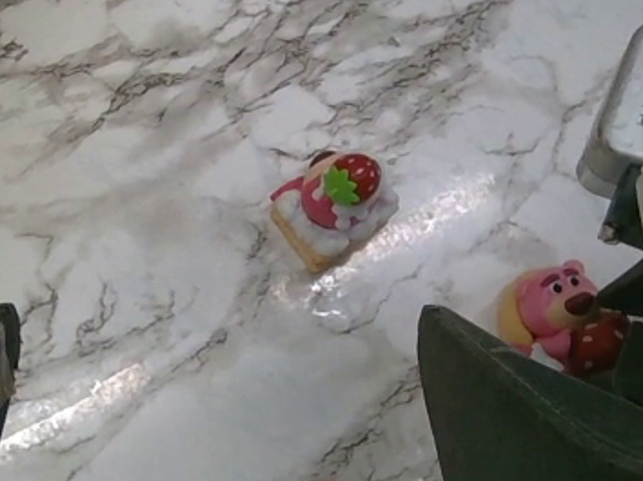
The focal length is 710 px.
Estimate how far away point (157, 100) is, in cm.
36.8
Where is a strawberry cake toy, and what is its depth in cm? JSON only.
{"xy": [333, 207], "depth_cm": 30.4}
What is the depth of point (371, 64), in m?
0.383
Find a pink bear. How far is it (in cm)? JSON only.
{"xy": [551, 302], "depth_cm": 32.7}
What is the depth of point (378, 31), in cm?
38.8
